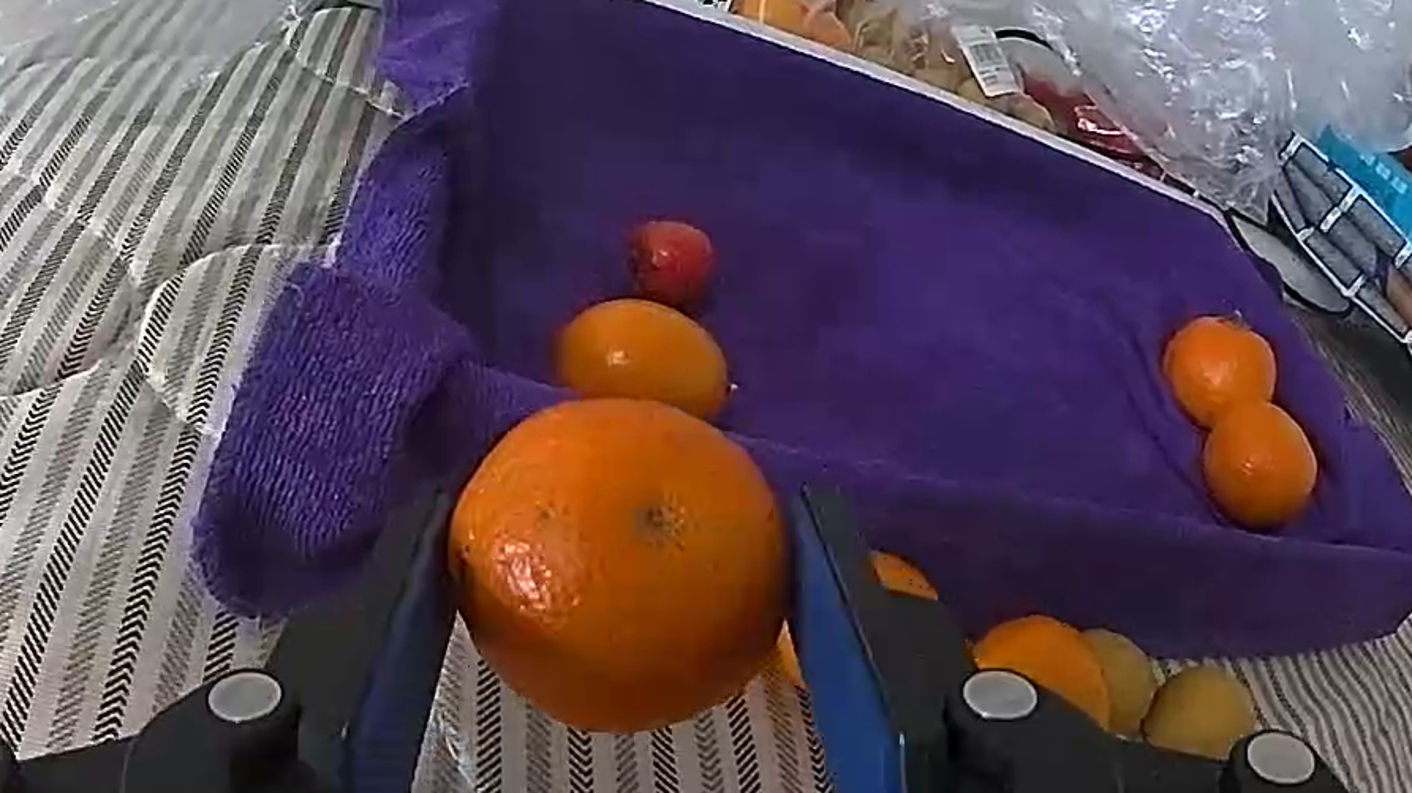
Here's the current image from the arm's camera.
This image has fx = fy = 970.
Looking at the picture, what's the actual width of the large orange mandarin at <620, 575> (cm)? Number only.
3.9
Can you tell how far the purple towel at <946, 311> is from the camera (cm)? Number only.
29.5
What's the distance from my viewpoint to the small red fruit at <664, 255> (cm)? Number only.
24.2
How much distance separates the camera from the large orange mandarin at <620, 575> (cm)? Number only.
10.1
